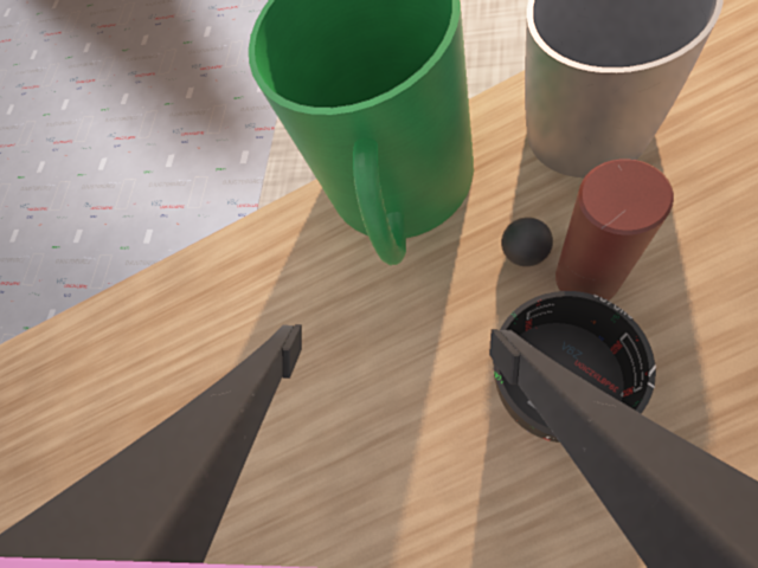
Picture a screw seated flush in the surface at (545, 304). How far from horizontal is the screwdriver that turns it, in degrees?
1°

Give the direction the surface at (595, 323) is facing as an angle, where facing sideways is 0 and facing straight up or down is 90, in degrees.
2°

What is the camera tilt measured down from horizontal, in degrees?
66°

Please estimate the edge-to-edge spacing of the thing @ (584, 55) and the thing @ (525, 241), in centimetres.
3.7 cm

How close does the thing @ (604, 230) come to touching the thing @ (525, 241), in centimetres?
0.5 cm

